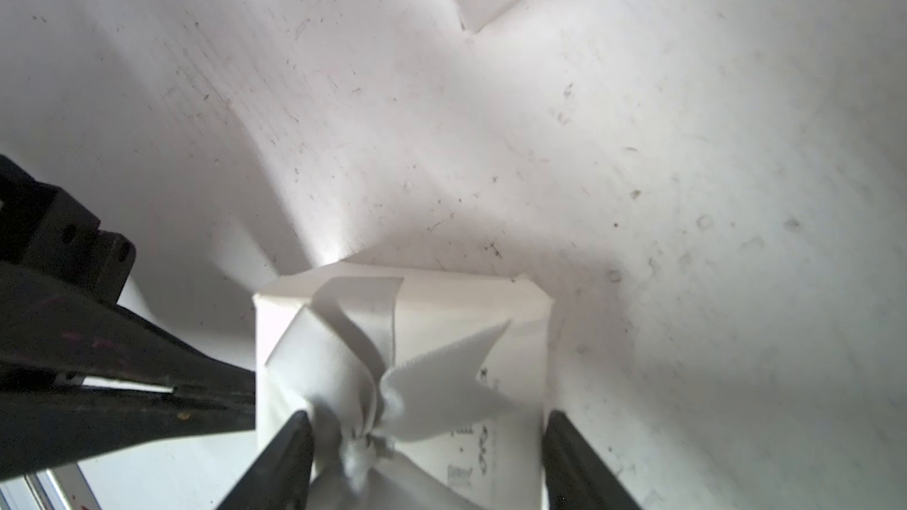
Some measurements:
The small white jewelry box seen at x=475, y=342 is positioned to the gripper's right.
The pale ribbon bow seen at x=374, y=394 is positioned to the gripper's left.
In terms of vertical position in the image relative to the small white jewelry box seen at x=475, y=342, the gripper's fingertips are further down.
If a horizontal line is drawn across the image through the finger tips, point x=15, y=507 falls below it.
